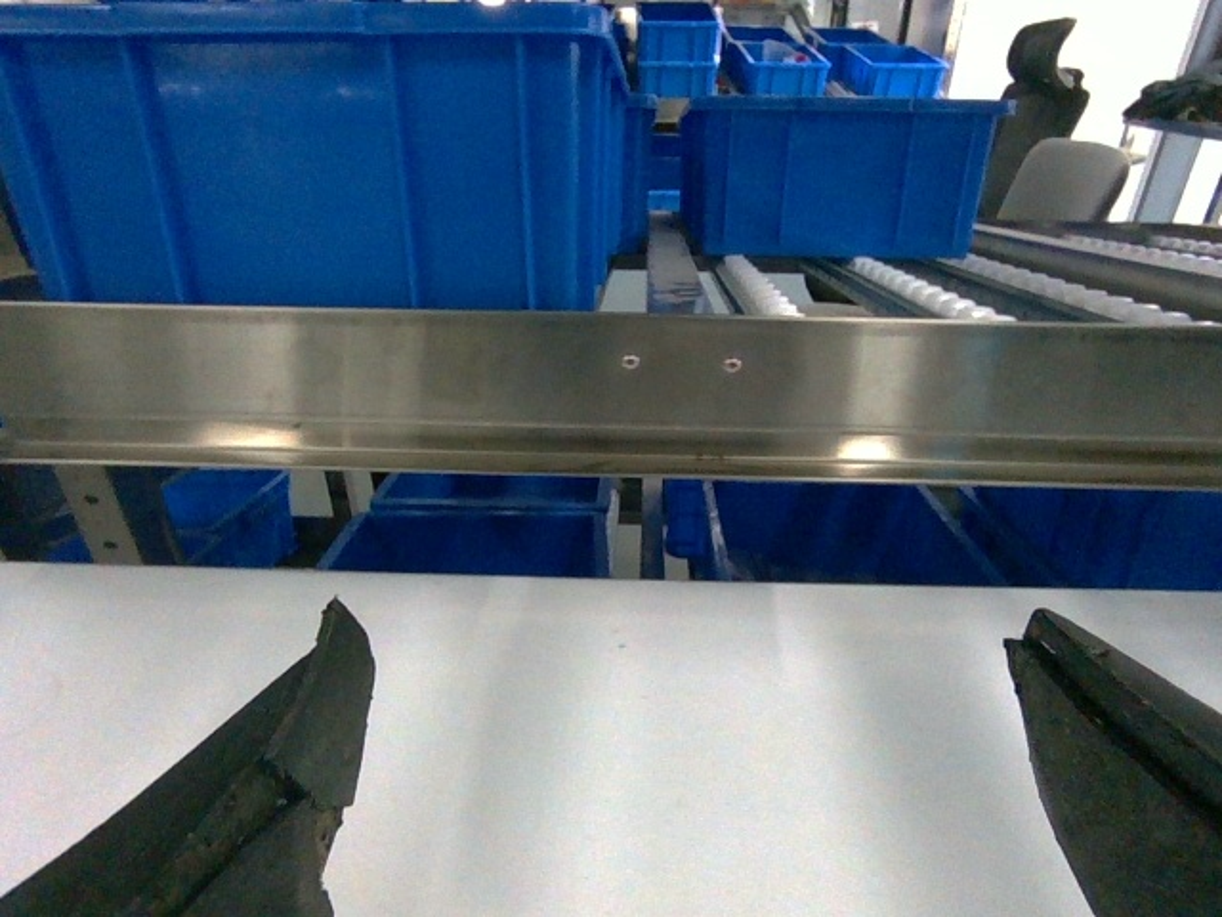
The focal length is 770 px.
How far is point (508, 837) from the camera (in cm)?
35.5
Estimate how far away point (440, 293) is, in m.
0.428
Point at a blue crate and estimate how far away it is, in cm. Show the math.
Pixel: (787, 176)
Edge pixels: (683, 175), (981, 179)
Size in the image = sqrt((981 - 683)^2 + (179 - 175)^2) = 298 px
Actual size ≈ 33.6 cm
Depth = focal length * actual size / size in the image = 770 * 33.6 / 298 = 86.8 cm
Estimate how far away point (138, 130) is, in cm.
39.3
